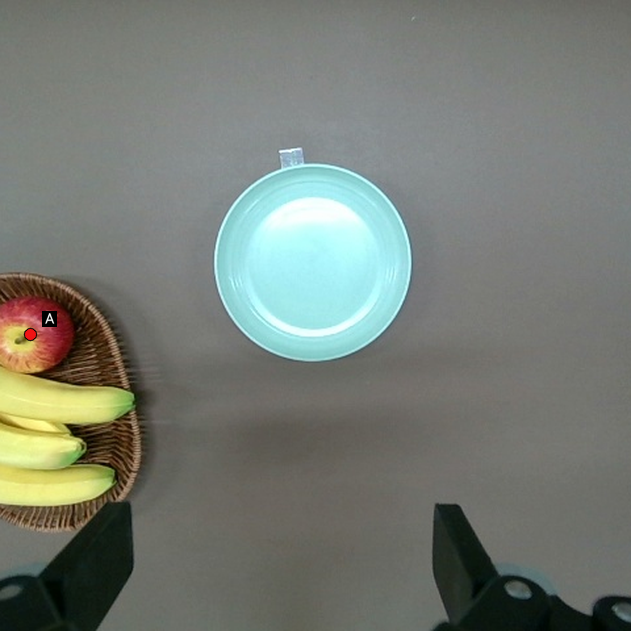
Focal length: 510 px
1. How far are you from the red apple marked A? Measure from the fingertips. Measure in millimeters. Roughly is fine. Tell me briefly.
Straight-line range from the fingertips to the red apple marked A: 411 millimeters.
